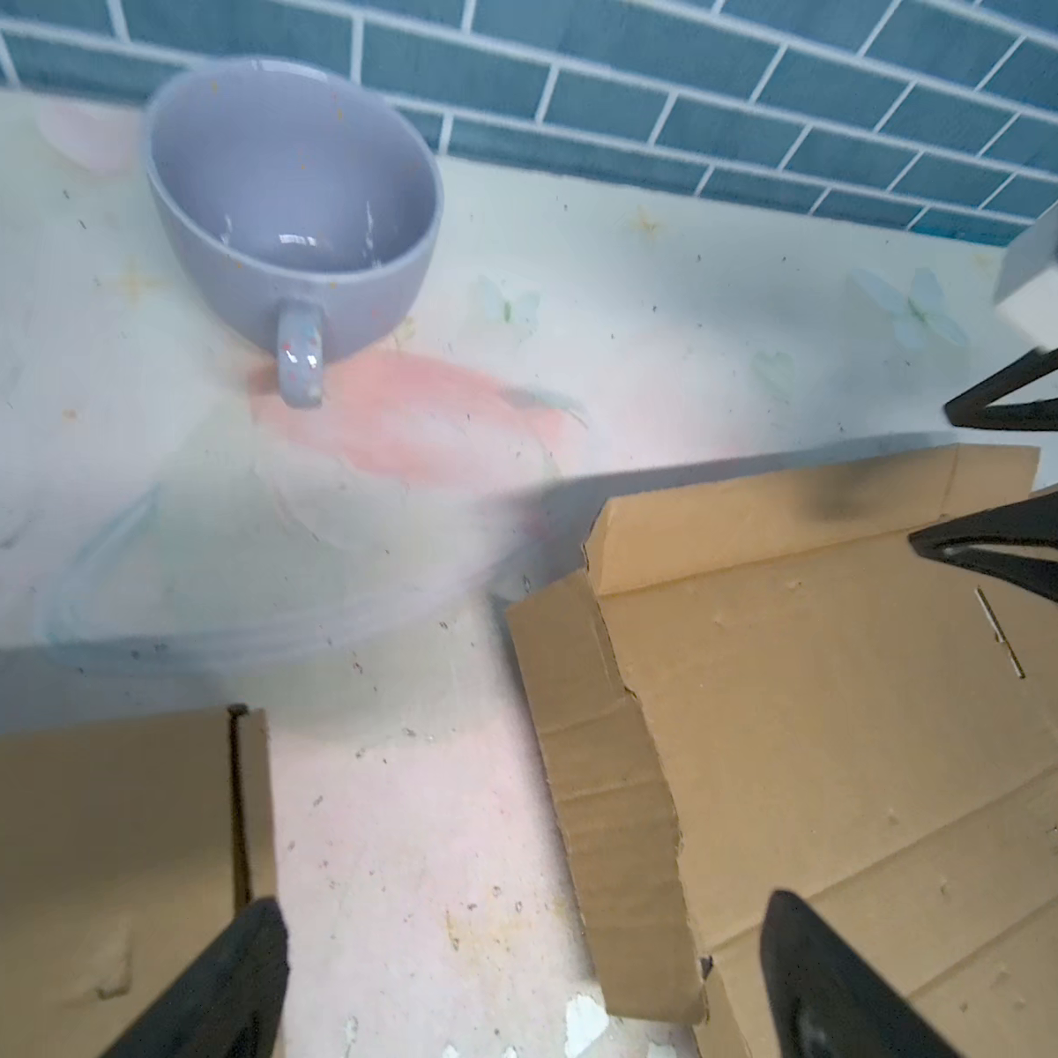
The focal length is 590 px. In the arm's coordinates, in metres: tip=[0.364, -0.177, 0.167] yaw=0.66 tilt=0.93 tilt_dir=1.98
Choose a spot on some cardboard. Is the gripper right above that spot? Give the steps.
Cardboard: at (815, 711)
Where the gripper would land: (384, 890)
Offset right in the image ≈ 0.221 m
Offset up in the image ≈ 0.076 m
Image right, in the arm's axes = (cos(yaw), sin(yaw)) = (cos(0.66), sin(0.66)) = (0.790, 0.613)
Image up, in the arm's axes = (-sin(yaw), cos(yaw)) = (-0.613, 0.790)
Move = offset right * image right + offset up * image up = 0.221 * (0.790, 0.613) + 0.076 * (-0.613, 0.790) = (0.128, 0.196) m
Target = tip + move = (0.364, -0.177) + (0.128, 0.196) = (0.492, 0.019) m
Distance to move = sqrt(0.128^2 + 0.196^2) = 0.234 m
Lined up (within 0.02 m)? 0.234 >= 0.02, so no
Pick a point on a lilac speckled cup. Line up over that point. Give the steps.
Lilac speckled cup: at (291, 170)
Where the gripper would land: (384, 890)
Offset right in the image ≈ -0.076 m
Offset up in the image ≈ 0.305 m
Image right, in the arm's axes = (cos(yaw), sin(yaw)) = (cos(0.66), sin(0.66)) = (0.790, 0.613)
Image up, in the arm's axes = (-sin(yaw), cos(yaw)) = (-0.613, 0.790)
Move = offset right * image right + offset up * image up = -0.076 * (0.790, 0.613) + 0.305 * (-0.613, 0.790) = (-0.247, 0.194) m
Target = tip + move = (0.364, -0.177) + (-0.247, 0.194) = (0.117, 0.017) m
Distance to move = sqrt((-0.247)^2 + 0.194^2) = 0.314 m
Lined up to begin with (within 0.02 m)? 0.314 >= 0.02, so no
